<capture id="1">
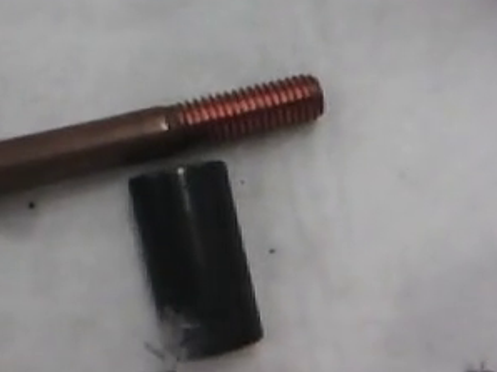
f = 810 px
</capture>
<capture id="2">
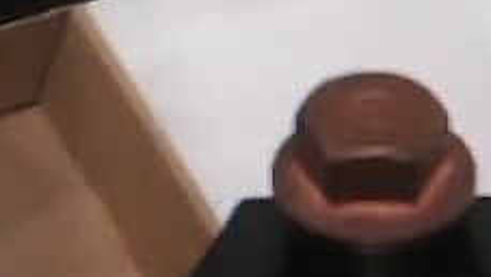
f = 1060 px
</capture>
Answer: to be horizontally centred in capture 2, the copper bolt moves left.
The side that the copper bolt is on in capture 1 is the left.
